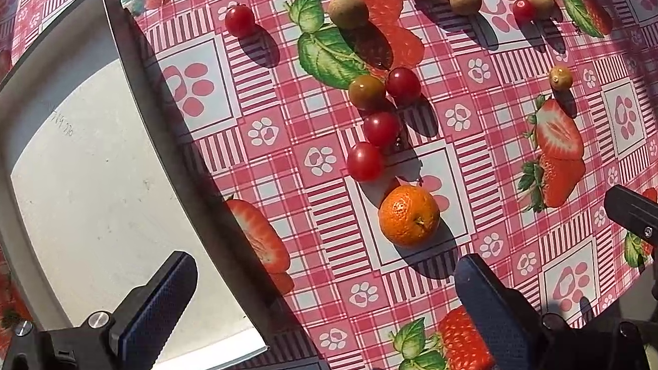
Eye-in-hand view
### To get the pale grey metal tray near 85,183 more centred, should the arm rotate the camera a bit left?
yes

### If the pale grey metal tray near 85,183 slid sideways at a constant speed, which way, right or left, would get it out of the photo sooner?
left

